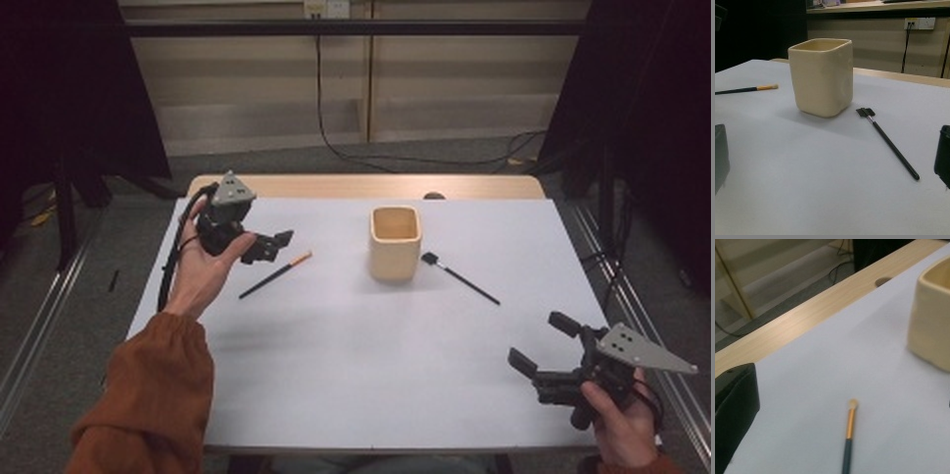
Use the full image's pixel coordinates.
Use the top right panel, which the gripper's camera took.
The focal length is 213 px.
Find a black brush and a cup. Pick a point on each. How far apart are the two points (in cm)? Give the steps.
Black brush: pixel (890, 144), depth ≈ 27.3 cm
Cup: pixel (823, 77), depth ≈ 31.0 cm
Offset across the image ≈ 12.6 cm
Depth offset = 31.0 − 27.3 = 3.7 cm
Total distance = √(offset across the image² + depth offset²) = √(12.6² + 3.7²) = 13.1 cm
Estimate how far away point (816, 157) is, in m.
0.273
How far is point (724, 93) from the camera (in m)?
0.494
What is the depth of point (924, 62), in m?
1.378
